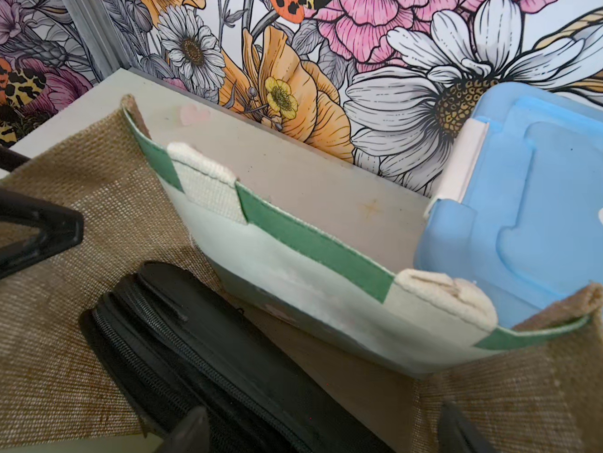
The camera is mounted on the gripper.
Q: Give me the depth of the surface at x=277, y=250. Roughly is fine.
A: 169 millimetres.
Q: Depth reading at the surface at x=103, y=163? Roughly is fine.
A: 181 millimetres.
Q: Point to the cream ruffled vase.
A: No cream ruffled vase in view, so I can't say.
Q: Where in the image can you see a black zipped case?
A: x=222, y=362
